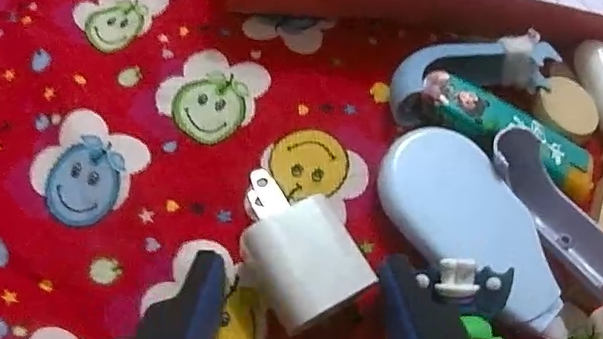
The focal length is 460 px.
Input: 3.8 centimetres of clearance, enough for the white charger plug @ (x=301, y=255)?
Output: Yes
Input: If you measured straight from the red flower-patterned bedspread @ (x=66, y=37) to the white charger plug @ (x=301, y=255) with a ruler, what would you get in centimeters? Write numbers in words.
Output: Thirteen centimetres
